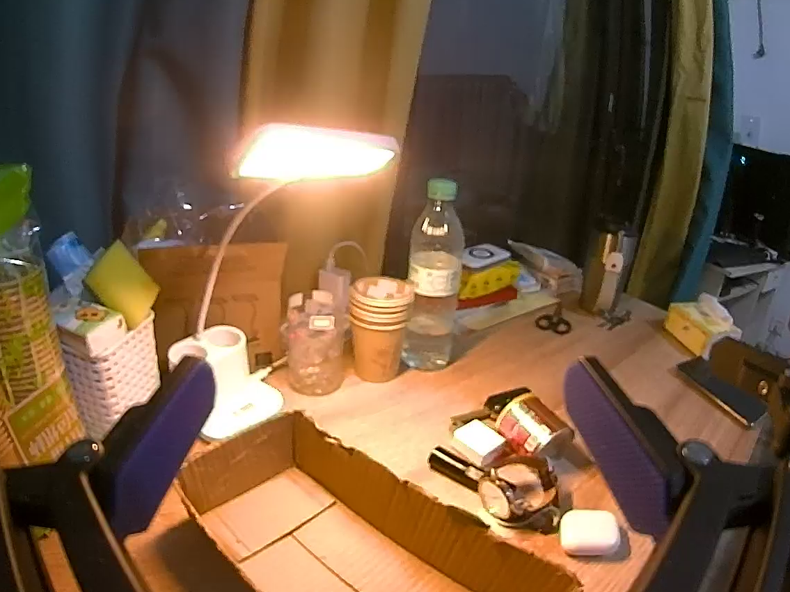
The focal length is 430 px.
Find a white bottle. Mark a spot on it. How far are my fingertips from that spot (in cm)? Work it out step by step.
Where the fingertips would meet: pixel (383, 351), depth ~ 13.1 cm
White bottle: pixel (437, 234), depth ~ 47.8 cm
Ahead = object depth - fingertip depth = 47.8 - 13.1 = 34.7 cm
Right of the fingertips ~ 6.0 cm
Down from the fingertips ~ -4.2 cm
Distance = sqrt(ahead**2 + right**2 + down**2) = sqrt(34.7**2 + 6.0**2 + (-4.2)**2) = 35.5 cm
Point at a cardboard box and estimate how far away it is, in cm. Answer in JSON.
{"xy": [395, 582], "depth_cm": 23.5}
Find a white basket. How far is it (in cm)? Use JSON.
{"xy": [112, 381], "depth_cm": 29.0}
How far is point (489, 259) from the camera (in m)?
0.67
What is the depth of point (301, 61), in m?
0.50
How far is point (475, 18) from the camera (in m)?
1.01
